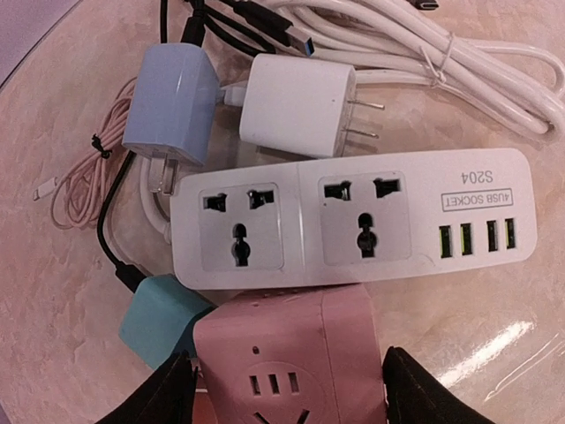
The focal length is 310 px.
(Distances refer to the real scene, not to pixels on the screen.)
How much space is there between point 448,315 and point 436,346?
0.017 metres

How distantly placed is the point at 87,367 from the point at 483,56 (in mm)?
292

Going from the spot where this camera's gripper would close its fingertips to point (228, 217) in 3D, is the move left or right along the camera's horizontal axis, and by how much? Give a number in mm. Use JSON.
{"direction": "left", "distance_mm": 23}

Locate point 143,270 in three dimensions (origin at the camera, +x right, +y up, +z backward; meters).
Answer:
(-0.079, -0.033, -0.162)

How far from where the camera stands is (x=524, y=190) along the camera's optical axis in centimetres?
10.5

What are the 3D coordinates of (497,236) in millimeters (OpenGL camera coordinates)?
(87, -10, -107)

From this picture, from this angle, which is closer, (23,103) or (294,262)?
(294,262)

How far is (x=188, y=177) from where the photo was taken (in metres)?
0.127

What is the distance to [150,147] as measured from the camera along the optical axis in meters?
0.110

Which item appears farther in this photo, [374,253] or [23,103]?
[23,103]

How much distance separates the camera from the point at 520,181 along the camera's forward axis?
10.5 cm

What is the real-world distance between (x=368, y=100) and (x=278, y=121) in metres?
0.055

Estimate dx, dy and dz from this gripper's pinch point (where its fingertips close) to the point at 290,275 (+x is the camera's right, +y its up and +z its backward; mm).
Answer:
(1, 27, -24)

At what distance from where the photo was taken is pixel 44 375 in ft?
0.571

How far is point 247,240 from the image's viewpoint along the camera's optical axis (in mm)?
122

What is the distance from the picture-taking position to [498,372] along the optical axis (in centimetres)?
12.8

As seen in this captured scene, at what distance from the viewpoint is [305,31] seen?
0.137 m

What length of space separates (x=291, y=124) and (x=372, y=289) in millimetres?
84

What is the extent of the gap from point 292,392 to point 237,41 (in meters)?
0.152

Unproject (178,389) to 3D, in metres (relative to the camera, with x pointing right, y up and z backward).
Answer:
(-0.031, -0.053, -0.080)

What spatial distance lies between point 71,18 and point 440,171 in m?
0.303

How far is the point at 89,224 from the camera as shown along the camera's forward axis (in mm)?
170

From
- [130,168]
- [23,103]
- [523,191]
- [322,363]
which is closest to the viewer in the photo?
[322,363]

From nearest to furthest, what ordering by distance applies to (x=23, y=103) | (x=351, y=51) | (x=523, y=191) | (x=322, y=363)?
(x=322, y=363) < (x=523, y=191) < (x=351, y=51) < (x=23, y=103)

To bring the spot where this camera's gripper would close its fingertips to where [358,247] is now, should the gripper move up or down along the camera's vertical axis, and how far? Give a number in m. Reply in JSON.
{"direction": "up", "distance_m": 0.037}

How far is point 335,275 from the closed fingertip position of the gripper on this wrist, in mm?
39

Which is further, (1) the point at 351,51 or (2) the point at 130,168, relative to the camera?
(2) the point at 130,168
